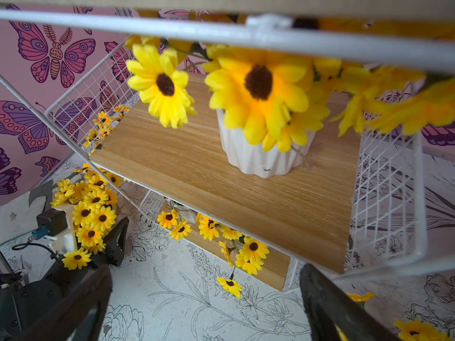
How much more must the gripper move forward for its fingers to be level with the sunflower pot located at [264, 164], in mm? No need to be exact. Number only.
94
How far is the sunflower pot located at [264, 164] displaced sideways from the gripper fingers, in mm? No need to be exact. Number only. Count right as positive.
+52
